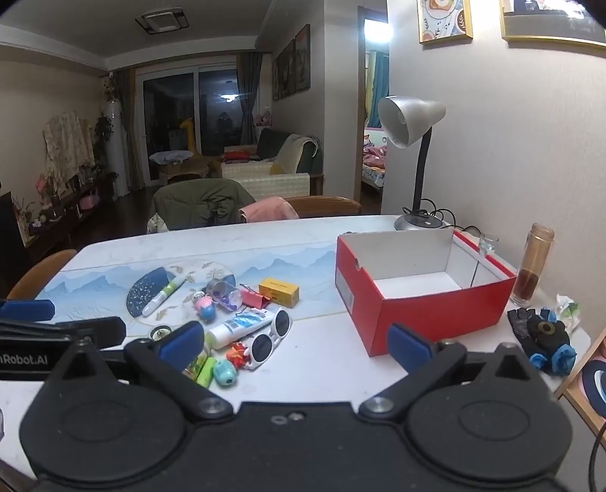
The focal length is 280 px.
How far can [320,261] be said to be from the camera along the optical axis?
663 mm

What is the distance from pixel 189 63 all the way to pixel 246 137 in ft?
5.991

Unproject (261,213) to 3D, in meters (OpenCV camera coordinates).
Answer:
(-0.122, -0.151, 0.926)

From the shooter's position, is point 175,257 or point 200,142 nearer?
point 175,257

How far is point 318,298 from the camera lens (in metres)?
0.539

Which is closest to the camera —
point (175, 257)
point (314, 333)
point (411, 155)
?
point (314, 333)

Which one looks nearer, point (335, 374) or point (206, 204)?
point (335, 374)

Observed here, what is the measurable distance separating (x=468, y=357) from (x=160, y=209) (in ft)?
4.742

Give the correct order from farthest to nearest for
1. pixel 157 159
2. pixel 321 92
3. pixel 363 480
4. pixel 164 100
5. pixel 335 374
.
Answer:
pixel 164 100 → pixel 157 159 → pixel 321 92 → pixel 335 374 → pixel 363 480

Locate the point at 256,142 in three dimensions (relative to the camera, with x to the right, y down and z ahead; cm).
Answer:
(-74.5, -209.7, 472.0)

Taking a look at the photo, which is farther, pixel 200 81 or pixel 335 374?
pixel 200 81

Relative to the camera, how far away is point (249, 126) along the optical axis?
15.077 feet

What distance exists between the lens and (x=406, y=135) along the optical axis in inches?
25.17

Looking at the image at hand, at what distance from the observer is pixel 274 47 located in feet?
11.519

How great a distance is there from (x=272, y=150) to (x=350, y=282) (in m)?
3.524

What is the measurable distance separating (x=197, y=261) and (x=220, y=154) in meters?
4.599

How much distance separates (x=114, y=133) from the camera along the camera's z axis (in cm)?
364.2

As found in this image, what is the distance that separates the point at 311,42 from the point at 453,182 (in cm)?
213.2

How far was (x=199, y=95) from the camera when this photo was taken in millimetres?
4155

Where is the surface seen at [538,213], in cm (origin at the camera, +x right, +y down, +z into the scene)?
(68.1, -13.0, 57.4)

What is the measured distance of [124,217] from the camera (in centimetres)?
317.9

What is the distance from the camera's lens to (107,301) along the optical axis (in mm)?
510

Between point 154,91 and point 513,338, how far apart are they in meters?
5.535
